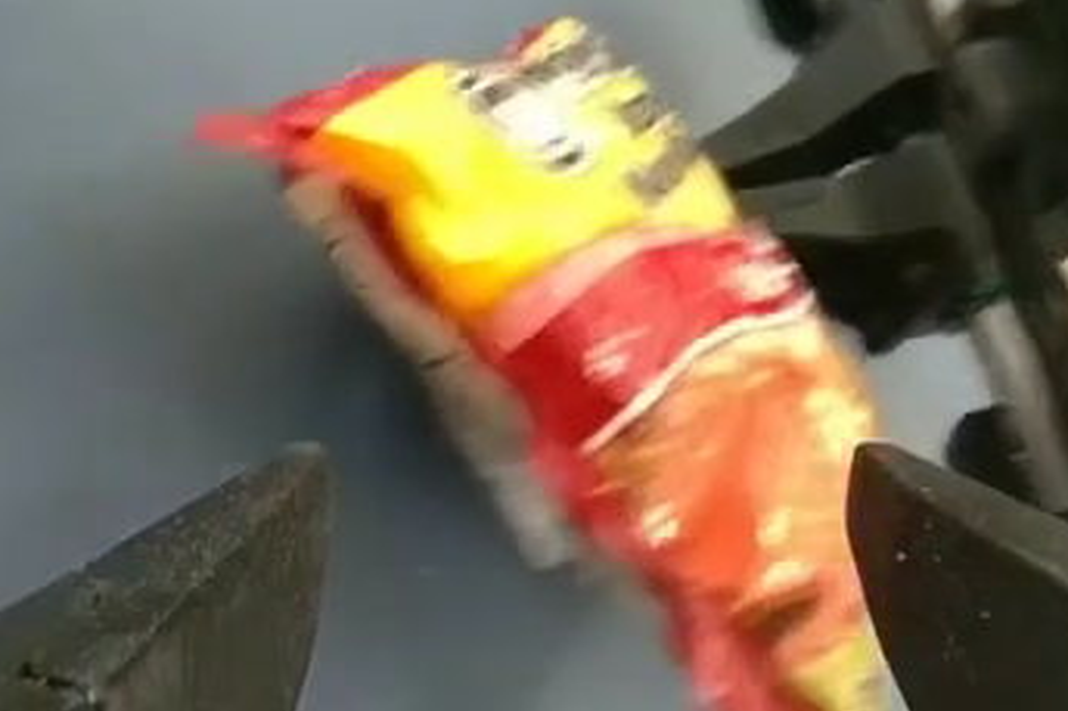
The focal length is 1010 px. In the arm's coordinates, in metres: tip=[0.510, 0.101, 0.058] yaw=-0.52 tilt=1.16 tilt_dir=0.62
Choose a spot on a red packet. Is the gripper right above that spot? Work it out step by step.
Red packet: pixel (585, 349)
Going straight down, the gripper lands at: (302, 614)
Error right in the image: about 0.003 m
Error up in the image: about 0.021 m
Image right, in the arm's axes = (cos(yaw), sin(yaw)) = (cos(-0.52), sin(-0.52)) = (0.868, -0.497)
Image up, in the arm's axes = (-sin(yaw), cos(yaw)) = (0.497, 0.868)
Move = error right * image right + error up * image up = 0.003 * (0.868, -0.497) + 0.021 * (0.497, 0.868) = (0.013, 0.017) m
Goal = tip + move = (0.510, 0.101) + (0.013, 0.017) = (0.523, 0.118) m
Length of the move = sqrt(0.013^2 + 0.017^2) = 0.021 m
Lined up (within 0.02 m)? 0.021 >= 0.02, so no
